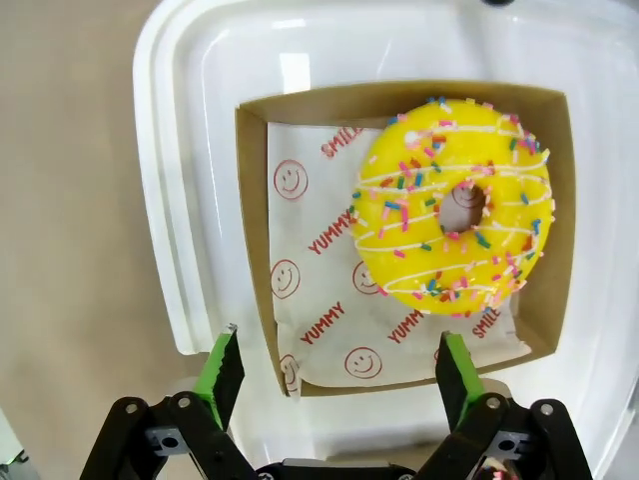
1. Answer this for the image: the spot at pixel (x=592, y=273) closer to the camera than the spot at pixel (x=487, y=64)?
No
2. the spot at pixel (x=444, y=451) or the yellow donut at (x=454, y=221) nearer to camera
The spot at pixel (x=444, y=451)
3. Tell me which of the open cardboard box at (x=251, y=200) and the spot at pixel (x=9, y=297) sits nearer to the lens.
The open cardboard box at (x=251, y=200)
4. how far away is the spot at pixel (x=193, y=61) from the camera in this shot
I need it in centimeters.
Roughly 14.4 cm
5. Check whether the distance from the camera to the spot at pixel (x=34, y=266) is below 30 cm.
Yes
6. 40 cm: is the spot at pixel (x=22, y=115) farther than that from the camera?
No
